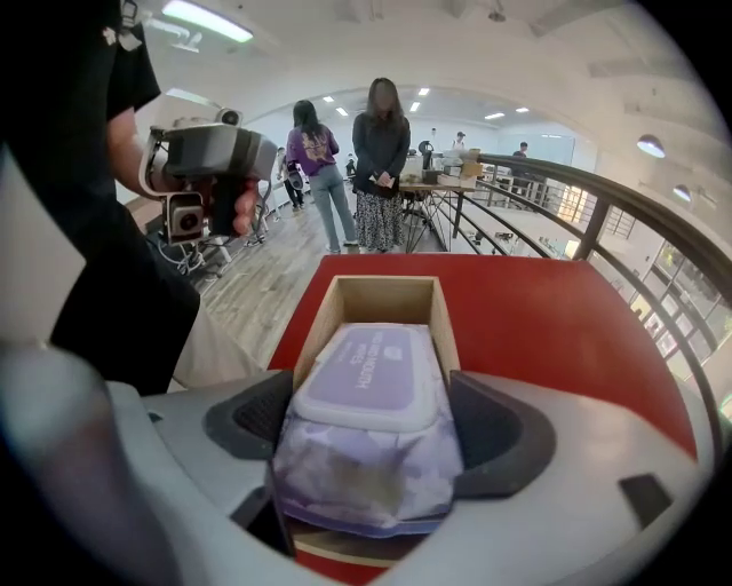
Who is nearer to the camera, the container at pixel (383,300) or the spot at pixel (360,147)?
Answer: the container at pixel (383,300)
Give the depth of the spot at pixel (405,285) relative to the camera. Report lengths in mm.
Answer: about 207 mm
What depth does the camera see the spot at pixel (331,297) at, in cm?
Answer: about 19.5 cm
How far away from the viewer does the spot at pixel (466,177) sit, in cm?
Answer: about 111.8 cm
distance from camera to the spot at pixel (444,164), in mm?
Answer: about 1166 mm
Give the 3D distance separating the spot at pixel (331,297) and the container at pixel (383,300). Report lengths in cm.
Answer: about 7.0 cm
